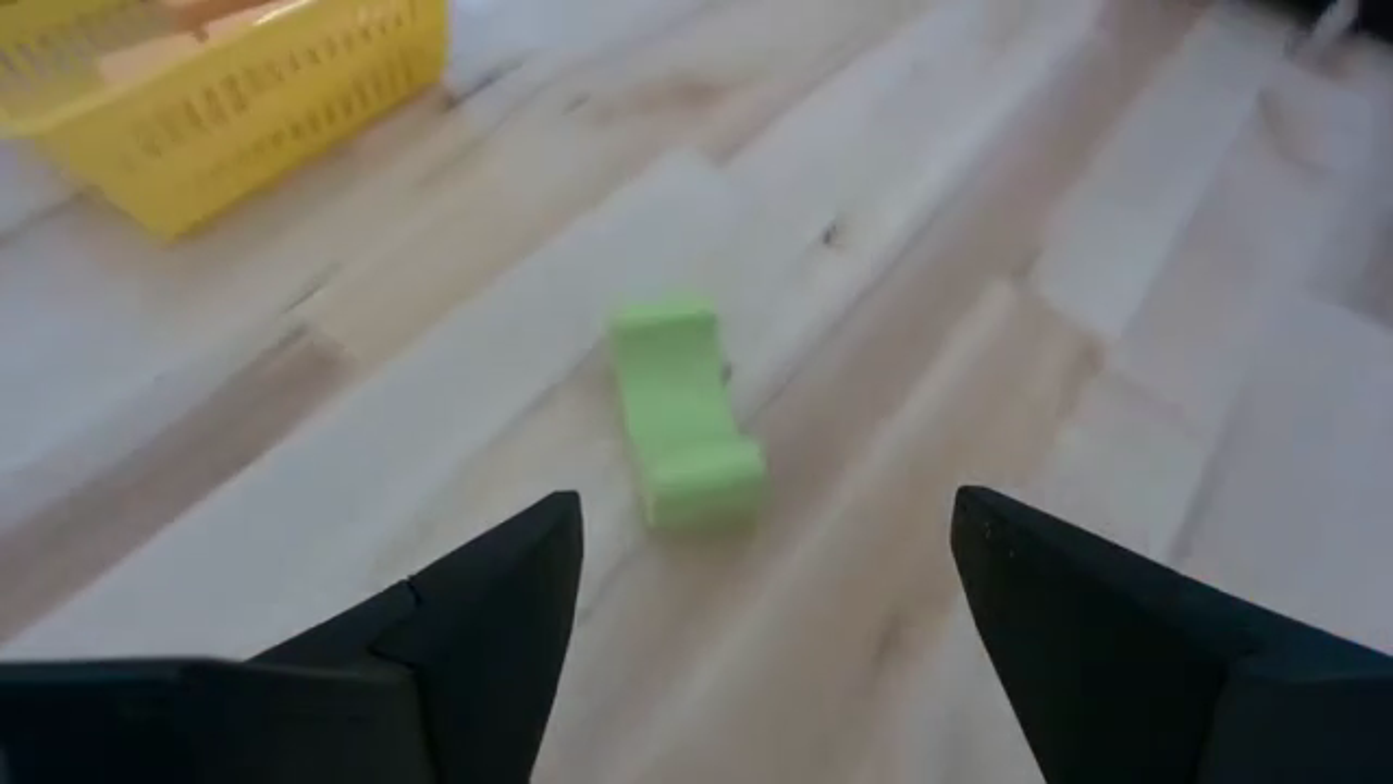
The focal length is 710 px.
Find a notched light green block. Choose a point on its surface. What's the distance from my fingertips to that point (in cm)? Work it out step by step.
Where the fingertips would meet: pixel (768, 522), depth: about 11.0 cm
Notched light green block: pixel (699, 458), depth: about 17.8 cm
Forward = object depth - fingertip depth = 17.8 - 11.0 = 6.8 cm
Right of the fingertips: about -1.1 cm
Down from the fingertips: about -0.4 cm
Distance = sqrt(forward^2 + right^2 + down^2) = sqrt(6.8^2 + (-1.1)^2 + (-0.4)^2) = 6.9 cm
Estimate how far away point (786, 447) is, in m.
0.214
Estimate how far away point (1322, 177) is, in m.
0.305
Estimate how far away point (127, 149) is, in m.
0.204
